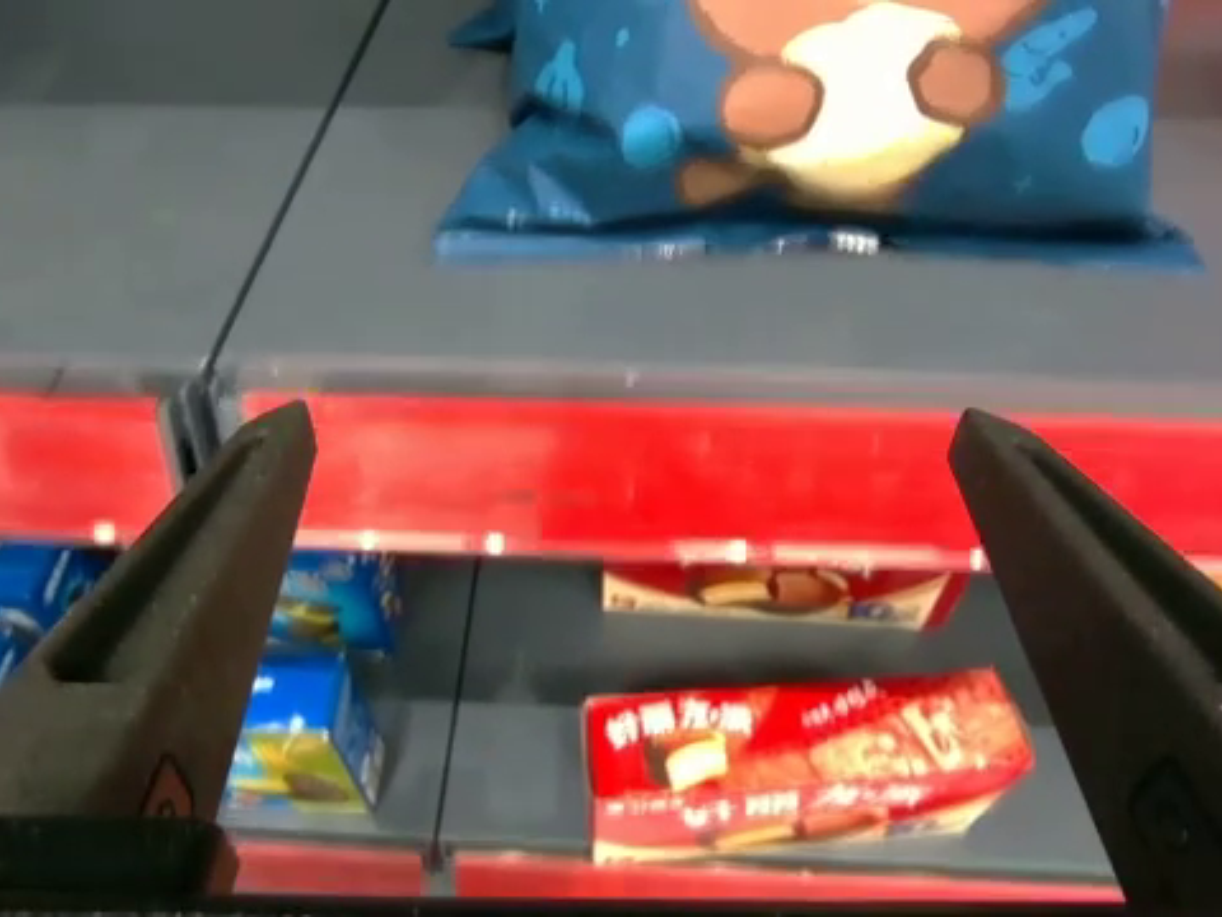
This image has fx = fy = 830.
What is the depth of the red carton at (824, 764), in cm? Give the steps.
Physical span ≈ 24.6 cm
Endpoints: (591, 780), (1030, 750)
Apparent span = √((1030 - 591)² + (780 - 750)²) = 440 px
Depth = focal length · physical span / apparent span = 830 · 24.6 / 440 = 46.4 cm
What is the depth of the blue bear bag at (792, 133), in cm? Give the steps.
Physical span ≈ 16.3 cm
Endpoints: (512, 133), (1149, 133)
Apparent span = 1149 - 512 = 637 px
Depth = focal length · physical span / apparent span = 830 · 16.3 / 637 = 21.2 cm
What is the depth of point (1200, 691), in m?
0.075
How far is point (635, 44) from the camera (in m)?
0.200
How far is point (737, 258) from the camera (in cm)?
23.7
